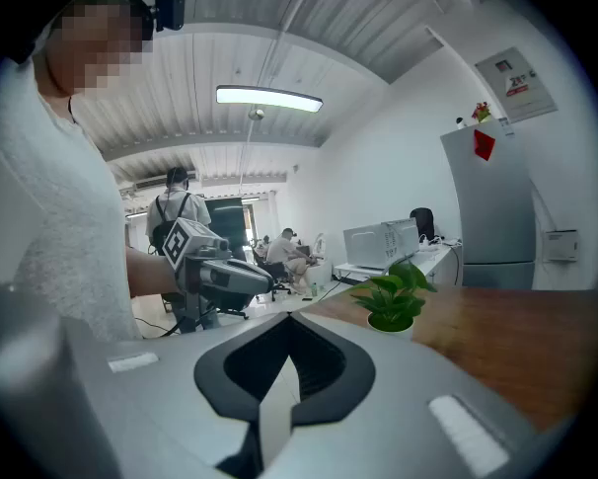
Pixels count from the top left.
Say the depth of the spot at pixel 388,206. 173.0 centimeters.
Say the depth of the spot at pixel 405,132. 128.1 centimeters.
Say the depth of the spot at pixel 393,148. 147.7 centimeters.
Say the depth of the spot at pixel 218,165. 290.3 centimeters.
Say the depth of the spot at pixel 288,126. 217.2 centimeters.
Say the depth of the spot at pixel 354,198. 220.6 centimeters.
